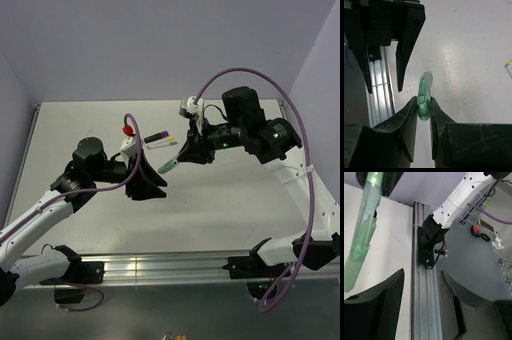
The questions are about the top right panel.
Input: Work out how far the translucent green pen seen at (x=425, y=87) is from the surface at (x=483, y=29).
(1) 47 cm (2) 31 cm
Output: 1
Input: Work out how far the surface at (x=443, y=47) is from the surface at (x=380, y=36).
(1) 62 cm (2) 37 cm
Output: 2
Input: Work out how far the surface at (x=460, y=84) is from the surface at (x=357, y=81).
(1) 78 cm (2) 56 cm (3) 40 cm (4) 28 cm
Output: 3
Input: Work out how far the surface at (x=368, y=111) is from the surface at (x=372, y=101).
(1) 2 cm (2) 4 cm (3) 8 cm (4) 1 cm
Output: 2
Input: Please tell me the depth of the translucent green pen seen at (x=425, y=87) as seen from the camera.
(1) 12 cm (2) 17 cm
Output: 2
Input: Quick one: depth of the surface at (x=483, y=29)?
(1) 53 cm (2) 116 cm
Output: 1
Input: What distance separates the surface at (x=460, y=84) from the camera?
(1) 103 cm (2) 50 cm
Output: 2
